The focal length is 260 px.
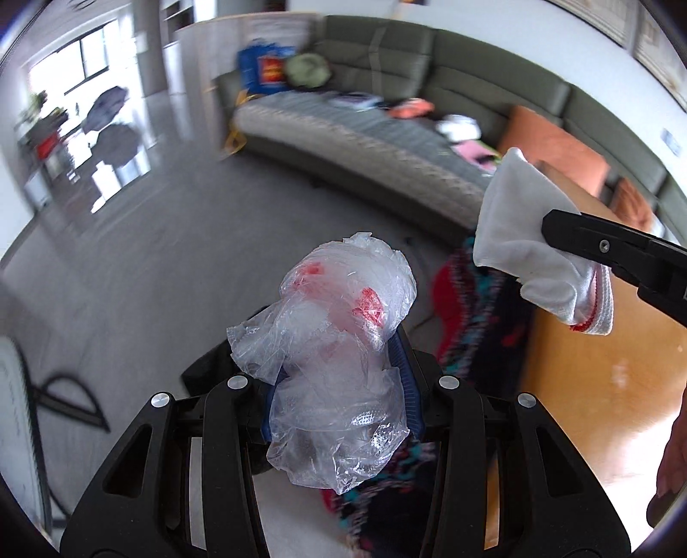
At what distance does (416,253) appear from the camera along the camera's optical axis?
1146 millimetres

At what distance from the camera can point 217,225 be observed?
3.805 ft

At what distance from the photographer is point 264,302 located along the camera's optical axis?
947mm

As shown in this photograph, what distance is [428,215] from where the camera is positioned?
0.96m

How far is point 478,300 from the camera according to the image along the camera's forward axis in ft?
2.11

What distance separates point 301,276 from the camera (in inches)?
3.90

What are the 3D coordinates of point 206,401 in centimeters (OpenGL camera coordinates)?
(-4.1, -3.7, -6.5)

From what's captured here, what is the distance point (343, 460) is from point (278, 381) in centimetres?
3.6

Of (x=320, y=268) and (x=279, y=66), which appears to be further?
(x=279, y=66)

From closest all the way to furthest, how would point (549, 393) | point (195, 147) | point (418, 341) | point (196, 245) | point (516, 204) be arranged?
point (516, 204) < point (549, 393) < point (418, 341) < point (196, 245) < point (195, 147)

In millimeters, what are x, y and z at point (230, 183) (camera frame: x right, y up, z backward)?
(-653, 518, -1356)

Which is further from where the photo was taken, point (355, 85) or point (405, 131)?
point (355, 85)

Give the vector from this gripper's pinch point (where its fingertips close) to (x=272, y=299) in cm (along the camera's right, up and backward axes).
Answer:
(-26.6, -5.8, -82.7)

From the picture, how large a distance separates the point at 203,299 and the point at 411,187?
0.89m

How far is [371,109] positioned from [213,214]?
3.088ft

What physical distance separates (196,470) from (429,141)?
1425 millimetres

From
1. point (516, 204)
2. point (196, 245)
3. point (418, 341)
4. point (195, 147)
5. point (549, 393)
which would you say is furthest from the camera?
point (195, 147)

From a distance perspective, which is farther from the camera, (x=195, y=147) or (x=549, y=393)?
(x=195, y=147)

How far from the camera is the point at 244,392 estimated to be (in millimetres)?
71

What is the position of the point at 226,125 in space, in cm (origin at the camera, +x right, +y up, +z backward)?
(-71.5, 90.8, -131.3)

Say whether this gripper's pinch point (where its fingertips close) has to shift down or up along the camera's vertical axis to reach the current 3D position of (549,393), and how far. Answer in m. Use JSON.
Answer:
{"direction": "down", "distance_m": 0.067}

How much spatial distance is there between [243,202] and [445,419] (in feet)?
4.55

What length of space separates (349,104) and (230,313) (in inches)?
41.31

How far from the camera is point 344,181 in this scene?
1.11 m

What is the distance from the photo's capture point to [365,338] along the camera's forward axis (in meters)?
0.09

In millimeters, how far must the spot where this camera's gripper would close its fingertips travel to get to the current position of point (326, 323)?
46

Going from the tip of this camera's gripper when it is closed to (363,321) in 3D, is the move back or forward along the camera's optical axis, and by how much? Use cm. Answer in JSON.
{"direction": "back", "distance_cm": 3.8}
